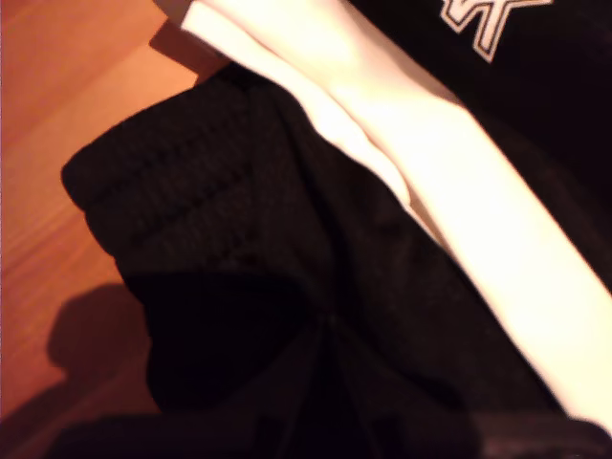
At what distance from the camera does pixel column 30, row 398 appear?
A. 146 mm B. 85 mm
A. 146 mm
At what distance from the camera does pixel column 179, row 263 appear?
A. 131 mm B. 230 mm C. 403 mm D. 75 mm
A. 131 mm
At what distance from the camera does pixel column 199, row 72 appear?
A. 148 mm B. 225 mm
A. 148 mm
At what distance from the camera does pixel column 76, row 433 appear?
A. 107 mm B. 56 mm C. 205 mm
B. 56 mm
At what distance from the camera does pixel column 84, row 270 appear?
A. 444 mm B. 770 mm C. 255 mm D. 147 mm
D. 147 mm
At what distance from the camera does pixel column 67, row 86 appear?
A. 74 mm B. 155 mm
B. 155 mm
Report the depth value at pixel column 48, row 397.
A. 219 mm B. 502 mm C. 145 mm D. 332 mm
C. 145 mm
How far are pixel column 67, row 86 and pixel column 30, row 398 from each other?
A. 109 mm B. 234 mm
A. 109 mm
